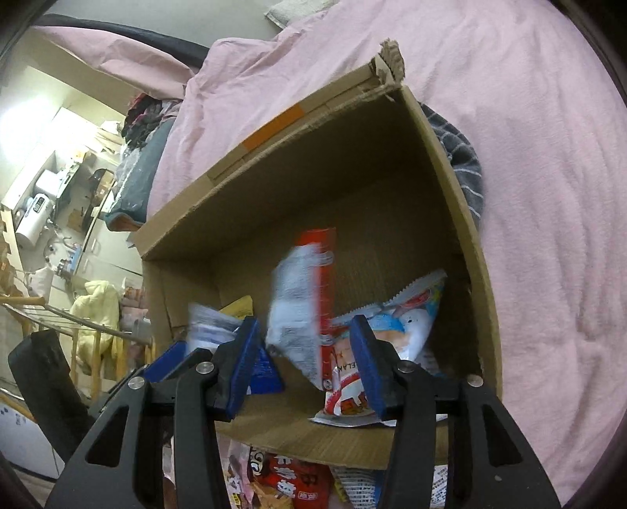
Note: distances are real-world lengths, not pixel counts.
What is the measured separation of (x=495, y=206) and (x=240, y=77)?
2.719 ft

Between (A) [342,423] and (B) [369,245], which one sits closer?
(A) [342,423]

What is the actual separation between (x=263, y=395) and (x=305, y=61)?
0.75 metres

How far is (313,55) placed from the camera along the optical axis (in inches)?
19.20

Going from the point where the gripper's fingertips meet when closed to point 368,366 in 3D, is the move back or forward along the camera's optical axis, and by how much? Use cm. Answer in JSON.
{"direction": "back", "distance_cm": 4.6}

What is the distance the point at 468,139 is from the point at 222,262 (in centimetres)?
32.1

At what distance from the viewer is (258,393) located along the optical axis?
0.24 meters

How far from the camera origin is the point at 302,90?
0.43 m

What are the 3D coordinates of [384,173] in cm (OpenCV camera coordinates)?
(6.2, -6.8, 17.1)

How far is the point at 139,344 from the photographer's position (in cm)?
140.4

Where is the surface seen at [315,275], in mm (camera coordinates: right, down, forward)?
(7, 8, 137)

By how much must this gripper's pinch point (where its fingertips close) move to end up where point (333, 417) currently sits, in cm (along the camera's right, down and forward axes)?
(2.0, 7.2, 1.1)

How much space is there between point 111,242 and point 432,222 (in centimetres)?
277.6

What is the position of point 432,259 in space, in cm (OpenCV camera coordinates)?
(9.7, -0.1, 16.4)

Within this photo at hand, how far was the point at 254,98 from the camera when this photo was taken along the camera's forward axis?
1.840 feet

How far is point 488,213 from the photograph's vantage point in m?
0.16

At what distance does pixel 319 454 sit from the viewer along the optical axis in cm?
11.4

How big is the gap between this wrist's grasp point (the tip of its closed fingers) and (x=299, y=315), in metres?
0.01

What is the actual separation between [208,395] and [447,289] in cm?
16.3

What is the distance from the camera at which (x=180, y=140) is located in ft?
1.66

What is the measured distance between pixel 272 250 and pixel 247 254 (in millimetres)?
37

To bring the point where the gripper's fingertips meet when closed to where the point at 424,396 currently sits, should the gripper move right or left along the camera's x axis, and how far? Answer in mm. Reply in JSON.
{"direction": "right", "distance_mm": 37}

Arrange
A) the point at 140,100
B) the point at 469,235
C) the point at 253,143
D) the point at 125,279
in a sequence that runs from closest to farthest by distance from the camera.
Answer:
the point at 469,235
the point at 253,143
the point at 140,100
the point at 125,279

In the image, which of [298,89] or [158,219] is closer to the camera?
[158,219]

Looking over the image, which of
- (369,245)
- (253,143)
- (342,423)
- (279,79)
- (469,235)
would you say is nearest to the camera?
(469,235)

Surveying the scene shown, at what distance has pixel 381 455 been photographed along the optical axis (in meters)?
0.10

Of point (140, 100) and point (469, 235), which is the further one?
point (140, 100)
